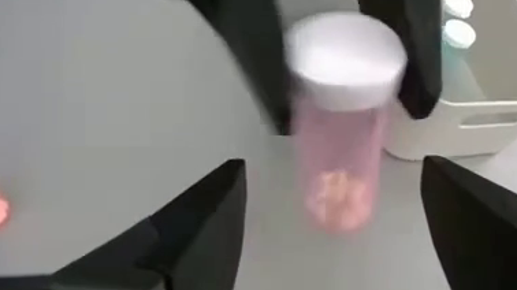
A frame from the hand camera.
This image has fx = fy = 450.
To aim directly at the pink bottle near <342, 122>, the end effector must shift, in its own camera frame, up.
